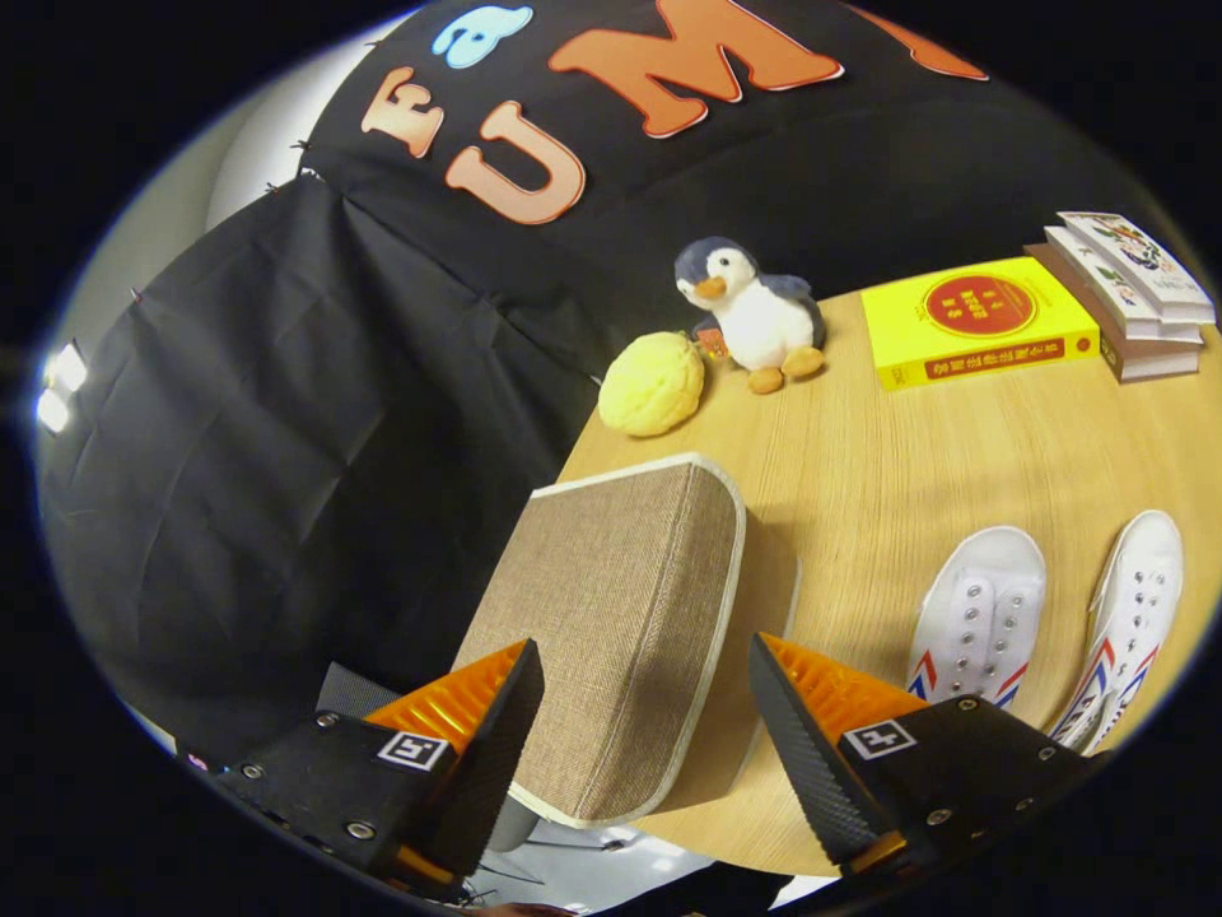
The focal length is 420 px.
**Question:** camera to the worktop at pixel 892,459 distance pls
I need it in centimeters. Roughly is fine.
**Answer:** 34 cm

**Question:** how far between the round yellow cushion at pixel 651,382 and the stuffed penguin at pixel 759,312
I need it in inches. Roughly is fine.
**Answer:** 7 in

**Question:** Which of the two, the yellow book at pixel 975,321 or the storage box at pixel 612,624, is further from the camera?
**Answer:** the yellow book

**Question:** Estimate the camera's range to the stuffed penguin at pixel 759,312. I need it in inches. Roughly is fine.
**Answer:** 18 in

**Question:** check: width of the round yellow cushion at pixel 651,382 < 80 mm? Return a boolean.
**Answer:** false

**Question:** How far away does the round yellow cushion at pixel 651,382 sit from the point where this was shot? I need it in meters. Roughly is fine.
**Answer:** 0.54 m

